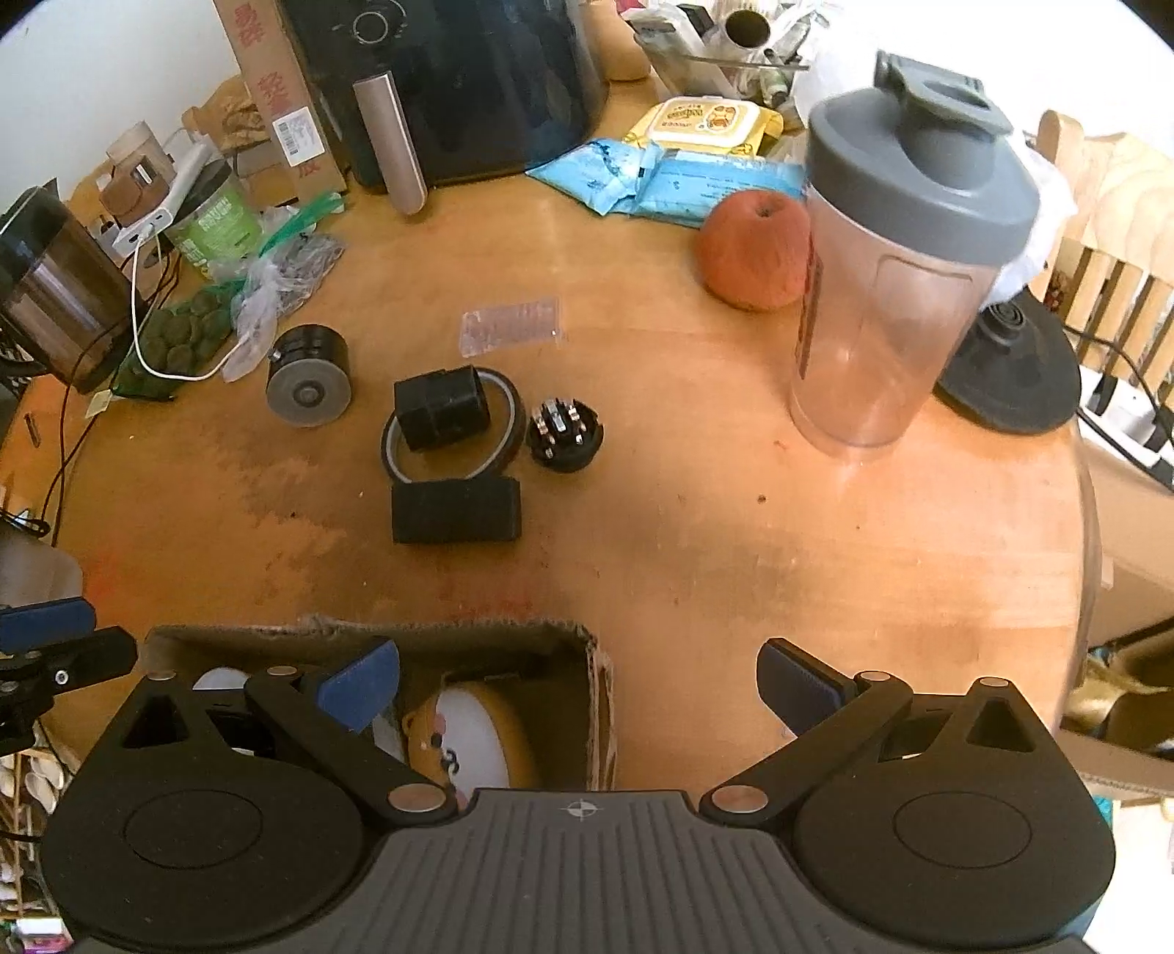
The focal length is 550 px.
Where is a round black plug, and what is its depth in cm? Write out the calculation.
Location: (566, 434)
Opposite edges: (548, 469), (580, 401)
Size in pixels = √((580 - 548)² + (469 - 401)²) = 75 px
Real size ≈ 4.0 cm
Depth = focal length × real size / size in pixels = 550 × 4.0 / 75 = 29.3 cm
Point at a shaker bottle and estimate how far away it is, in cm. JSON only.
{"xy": [896, 272], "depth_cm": 15.6}
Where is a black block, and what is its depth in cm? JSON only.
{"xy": [457, 508], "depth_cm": 27.9}
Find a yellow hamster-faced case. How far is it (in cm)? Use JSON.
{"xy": [470, 742], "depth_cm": 20.1}
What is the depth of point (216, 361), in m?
0.414
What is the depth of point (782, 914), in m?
0.038
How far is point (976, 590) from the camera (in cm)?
23.1
